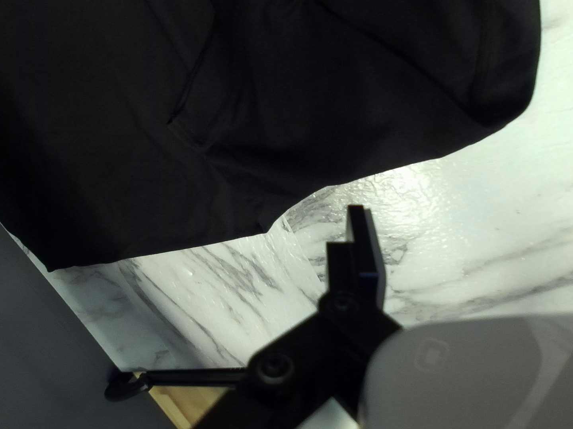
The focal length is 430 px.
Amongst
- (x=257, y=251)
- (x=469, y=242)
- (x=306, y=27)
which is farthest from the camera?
(x=257, y=251)

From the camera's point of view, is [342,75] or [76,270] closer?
[342,75]

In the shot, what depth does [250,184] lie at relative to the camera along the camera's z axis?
377 mm

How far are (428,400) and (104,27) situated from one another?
1.350 ft

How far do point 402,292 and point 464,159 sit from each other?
0.143 meters

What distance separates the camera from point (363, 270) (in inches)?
4.25

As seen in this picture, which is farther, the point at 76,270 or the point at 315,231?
the point at 76,270

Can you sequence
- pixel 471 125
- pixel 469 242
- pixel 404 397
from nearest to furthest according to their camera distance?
pixel 404 397 → pixel 471 125 → pixel 469 242

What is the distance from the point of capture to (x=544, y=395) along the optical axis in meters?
0.061

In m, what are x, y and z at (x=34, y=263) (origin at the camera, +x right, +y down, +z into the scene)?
(-0.384, 0.076, 0.677)

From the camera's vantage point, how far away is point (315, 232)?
0.397m

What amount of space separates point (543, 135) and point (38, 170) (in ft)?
1.743

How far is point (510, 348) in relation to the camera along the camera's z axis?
69mm

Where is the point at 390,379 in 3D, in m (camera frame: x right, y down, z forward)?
(0.017, 0.026, 0.068)

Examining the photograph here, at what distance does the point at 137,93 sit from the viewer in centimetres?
40.4

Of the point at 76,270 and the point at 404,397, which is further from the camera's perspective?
the point at 76,270

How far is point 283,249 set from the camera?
426 mm

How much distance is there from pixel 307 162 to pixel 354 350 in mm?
262

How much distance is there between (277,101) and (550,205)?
0.212m

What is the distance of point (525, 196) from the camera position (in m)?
0.294

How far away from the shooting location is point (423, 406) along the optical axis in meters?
0.063

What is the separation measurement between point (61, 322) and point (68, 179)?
0.302m

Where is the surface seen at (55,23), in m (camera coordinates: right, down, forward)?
(-0.208, -0.173, 0.405)
